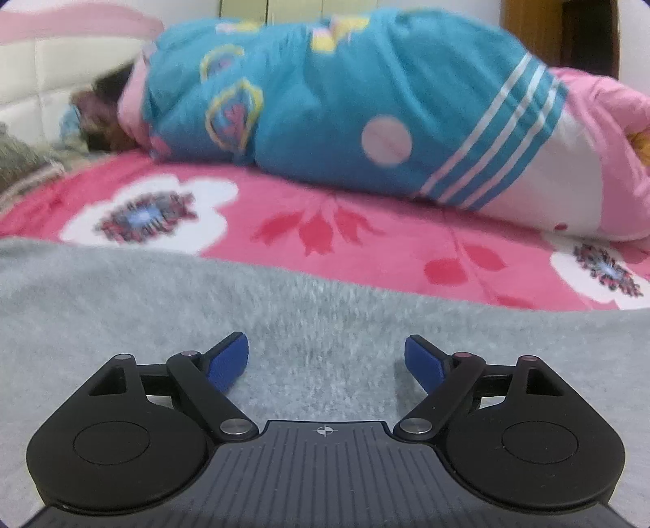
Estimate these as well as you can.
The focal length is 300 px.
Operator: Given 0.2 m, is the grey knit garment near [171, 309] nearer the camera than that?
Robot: Yes
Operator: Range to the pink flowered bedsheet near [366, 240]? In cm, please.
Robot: Approximately 30.1 cm.
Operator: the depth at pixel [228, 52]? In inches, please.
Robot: Roughly 19.0 in.
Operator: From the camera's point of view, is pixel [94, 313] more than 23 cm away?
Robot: No
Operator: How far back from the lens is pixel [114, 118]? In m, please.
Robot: Close to 0.580 m.
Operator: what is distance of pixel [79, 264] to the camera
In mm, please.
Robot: Looks like 173 mm.
